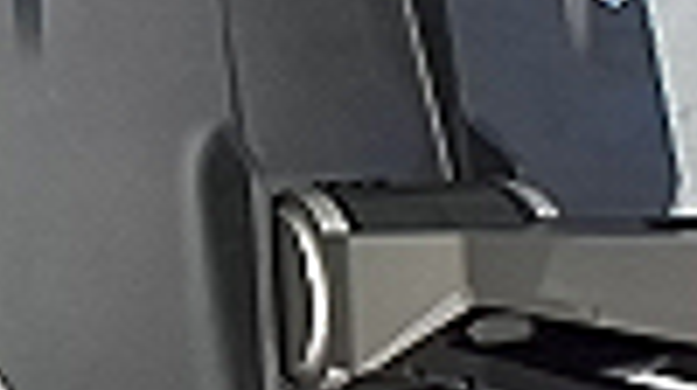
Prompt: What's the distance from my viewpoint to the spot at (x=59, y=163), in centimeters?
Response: 37.6 cm.

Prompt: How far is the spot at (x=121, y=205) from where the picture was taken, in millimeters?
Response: 386 mm.

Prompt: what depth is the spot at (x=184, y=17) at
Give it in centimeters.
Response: 42.9 cm.

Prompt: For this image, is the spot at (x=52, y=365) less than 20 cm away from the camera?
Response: No.

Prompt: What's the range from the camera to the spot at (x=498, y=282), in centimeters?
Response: 26.8 cm.

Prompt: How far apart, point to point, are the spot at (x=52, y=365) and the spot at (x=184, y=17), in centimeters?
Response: 24.5 cm.

